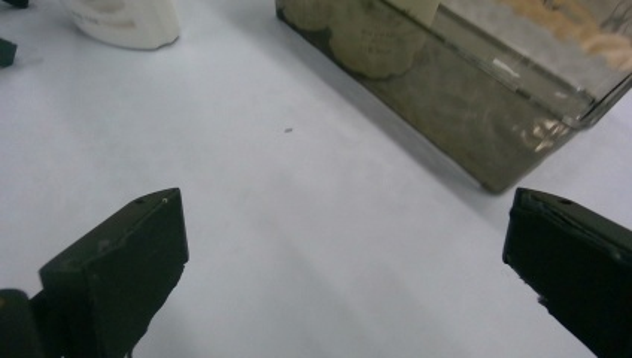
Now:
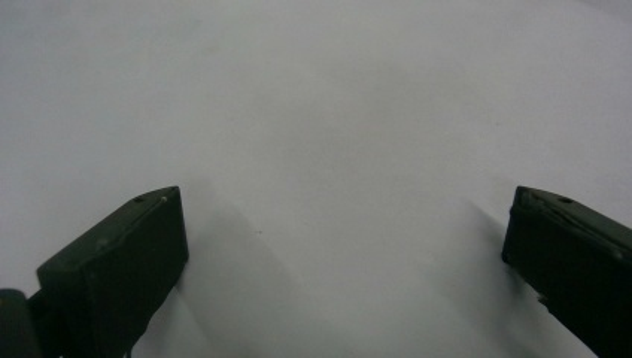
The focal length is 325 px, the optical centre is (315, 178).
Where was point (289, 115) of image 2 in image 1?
[285, 313]
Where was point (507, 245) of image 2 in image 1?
on the gripper
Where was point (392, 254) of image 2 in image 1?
out of view
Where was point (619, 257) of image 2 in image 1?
on the gripper
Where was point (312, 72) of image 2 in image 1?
[302, 276]
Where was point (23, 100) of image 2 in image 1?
hidden
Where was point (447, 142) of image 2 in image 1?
[385, 342]
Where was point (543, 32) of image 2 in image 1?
[460, 250]
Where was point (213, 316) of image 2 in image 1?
out of view
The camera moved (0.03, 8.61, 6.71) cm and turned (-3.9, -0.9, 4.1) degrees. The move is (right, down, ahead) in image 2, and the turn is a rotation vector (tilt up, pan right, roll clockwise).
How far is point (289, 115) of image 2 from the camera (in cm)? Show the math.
In image 1: (285, 313)
Lens distortion: small
Corrected for the turn = (285, 313) rotated by (3.9, 0.9, -4.1) degrees = (300, 289)
Disparity in y = 289 − 115 = 174 px
Pixels from centre = 289 − 178 = 111 px
Depth = (focal length × move down − pixels from centre × move ahead) / disparity = (325 × 8.61 − 111 × 6.71) / 174 = (2798.25 − 744.81) / 174 = 2053.44 / 174 = 11.8 cm
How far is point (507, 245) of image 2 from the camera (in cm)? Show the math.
In image 1: it moves with the camera, so can't triangulate
Estimated depth ≈ 8.7 cm
